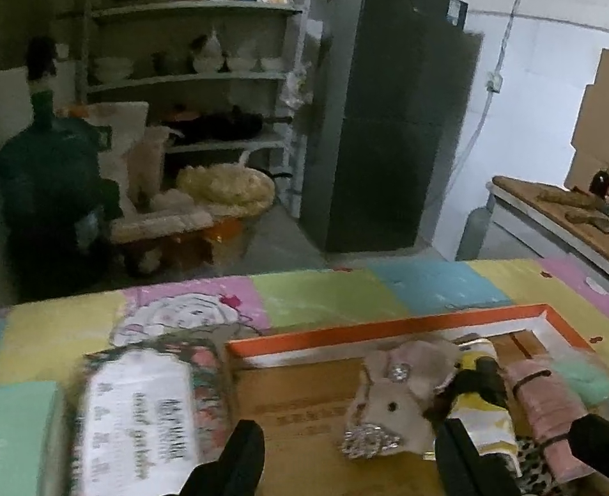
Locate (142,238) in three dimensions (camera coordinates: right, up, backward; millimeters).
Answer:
(-380, 35, -869)

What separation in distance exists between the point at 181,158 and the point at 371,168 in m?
0.937

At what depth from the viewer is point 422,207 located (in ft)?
7.264

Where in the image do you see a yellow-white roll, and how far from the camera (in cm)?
[485, 424], 19.0 cm

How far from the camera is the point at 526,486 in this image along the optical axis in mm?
161

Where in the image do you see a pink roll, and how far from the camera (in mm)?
[549,417], 186 mm

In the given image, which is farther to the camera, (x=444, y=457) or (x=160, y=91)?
(x=160, y=91)

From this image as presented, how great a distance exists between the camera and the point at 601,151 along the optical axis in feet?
3.917

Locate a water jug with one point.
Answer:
(44, 174)

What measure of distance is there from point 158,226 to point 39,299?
0.358 metres

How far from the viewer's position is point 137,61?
1.680m

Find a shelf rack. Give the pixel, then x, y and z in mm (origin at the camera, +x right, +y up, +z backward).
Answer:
[204,40], at (-518, 1054, -1726)

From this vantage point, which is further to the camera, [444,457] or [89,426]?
[89,426]

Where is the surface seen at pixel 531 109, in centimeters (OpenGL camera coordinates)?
(101.4, 70.2, -153.4)

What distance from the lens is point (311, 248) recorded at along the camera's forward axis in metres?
1.066

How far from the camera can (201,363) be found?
201mm

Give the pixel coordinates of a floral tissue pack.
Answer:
(140, 443)

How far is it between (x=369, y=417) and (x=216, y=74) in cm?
177.4

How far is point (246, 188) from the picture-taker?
1.176m

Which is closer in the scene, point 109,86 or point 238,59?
point 109,86

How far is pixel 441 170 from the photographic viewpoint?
214.7cm

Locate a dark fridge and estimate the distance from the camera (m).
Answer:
(389, 123), 1.854 m

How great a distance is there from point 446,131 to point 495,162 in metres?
0.343
